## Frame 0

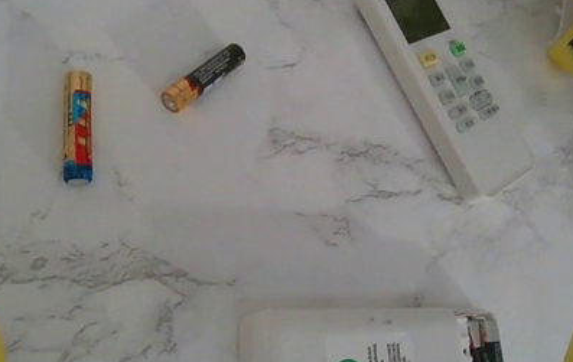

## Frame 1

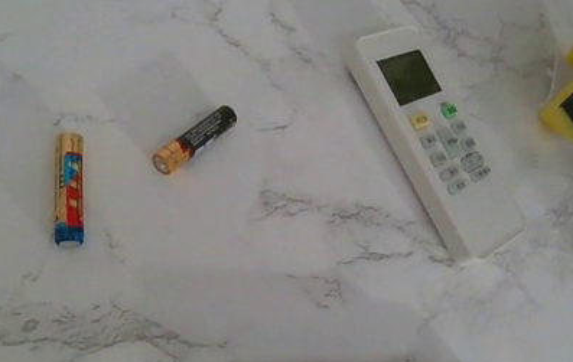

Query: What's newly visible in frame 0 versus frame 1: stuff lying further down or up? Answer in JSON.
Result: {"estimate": "down"}
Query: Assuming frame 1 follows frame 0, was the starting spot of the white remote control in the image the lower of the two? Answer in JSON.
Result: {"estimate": "no"}
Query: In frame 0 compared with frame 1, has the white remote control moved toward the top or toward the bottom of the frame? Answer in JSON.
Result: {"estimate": "toward the top"}
